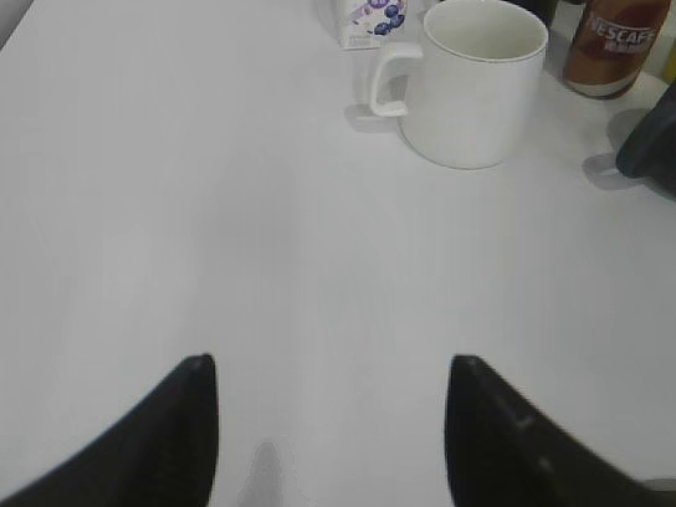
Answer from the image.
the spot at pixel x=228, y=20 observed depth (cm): 55.6
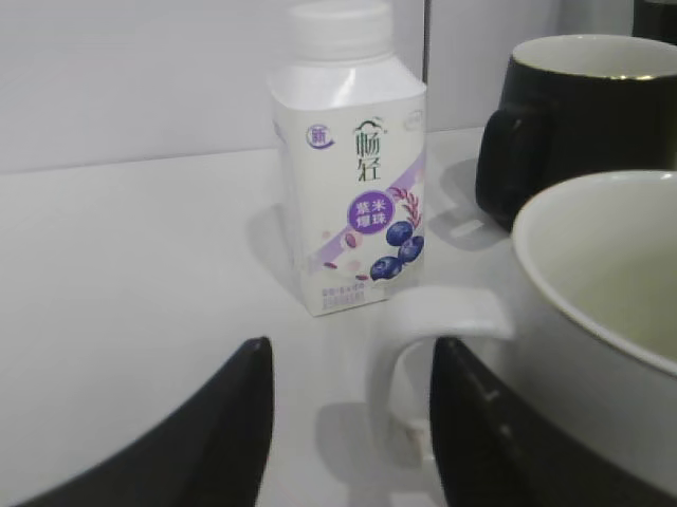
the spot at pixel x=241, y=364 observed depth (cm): 10.2
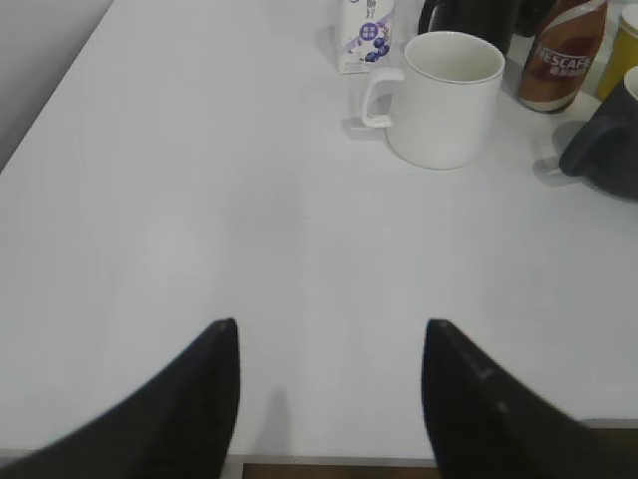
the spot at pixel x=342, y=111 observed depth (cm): 49.1
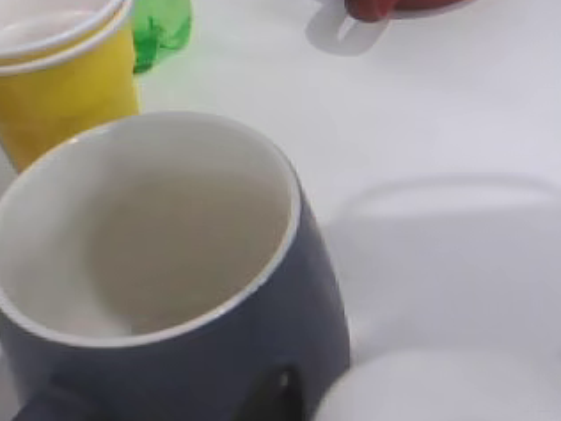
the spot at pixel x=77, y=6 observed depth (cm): 32.8
